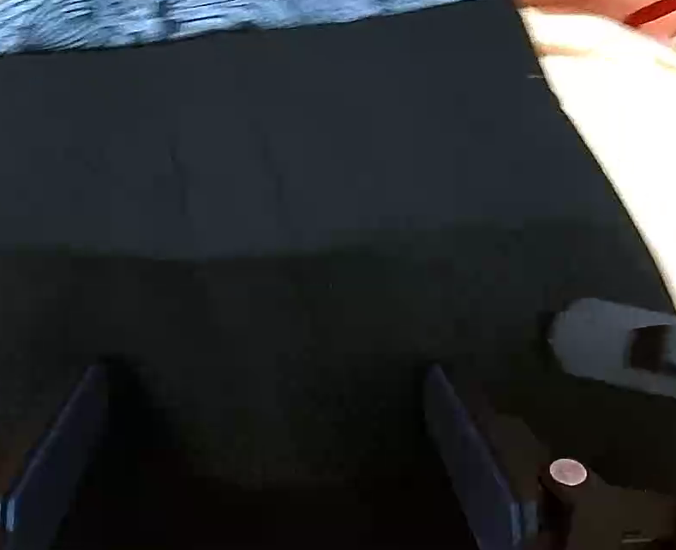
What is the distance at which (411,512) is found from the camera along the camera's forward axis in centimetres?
12.3

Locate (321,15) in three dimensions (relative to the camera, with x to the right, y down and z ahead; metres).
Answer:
(-0.003, -0.083, 0.156)

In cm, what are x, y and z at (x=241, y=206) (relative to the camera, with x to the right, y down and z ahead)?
(-2.5, -1.8, 13.4)

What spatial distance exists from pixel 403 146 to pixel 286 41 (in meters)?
0.05

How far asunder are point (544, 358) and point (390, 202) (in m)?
0.06

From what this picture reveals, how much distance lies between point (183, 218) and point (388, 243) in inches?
2.12

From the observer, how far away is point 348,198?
0.14 meters

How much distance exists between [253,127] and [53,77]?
0.07 meters

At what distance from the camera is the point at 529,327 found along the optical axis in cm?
14.3

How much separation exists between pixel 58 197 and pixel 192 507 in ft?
0.28

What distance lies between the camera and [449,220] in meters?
0.15

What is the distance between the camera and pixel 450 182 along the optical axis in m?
0.15

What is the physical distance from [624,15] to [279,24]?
9.51 inches

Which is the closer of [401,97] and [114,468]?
[114,468]

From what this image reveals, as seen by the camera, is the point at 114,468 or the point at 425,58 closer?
the point at 114,468

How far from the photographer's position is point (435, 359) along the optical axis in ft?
0.44

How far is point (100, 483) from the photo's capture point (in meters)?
0.11

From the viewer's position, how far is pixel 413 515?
123mm

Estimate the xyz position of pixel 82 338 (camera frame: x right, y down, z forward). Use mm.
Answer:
(-61, 17, 117)

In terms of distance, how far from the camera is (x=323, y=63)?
0.497ft
